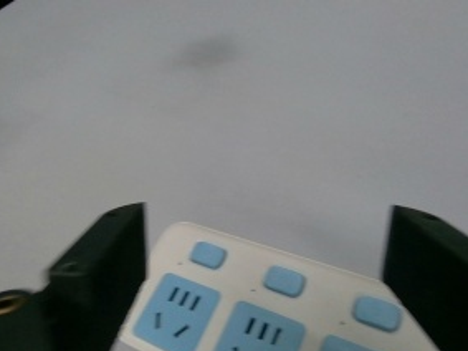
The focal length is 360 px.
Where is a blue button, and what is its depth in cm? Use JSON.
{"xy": [285, 280], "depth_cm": 16.9}
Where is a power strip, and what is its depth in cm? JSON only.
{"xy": [270, 323], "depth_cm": 15.9}
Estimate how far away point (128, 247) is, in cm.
8.5
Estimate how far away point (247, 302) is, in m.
0.167
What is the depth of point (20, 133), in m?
0.343
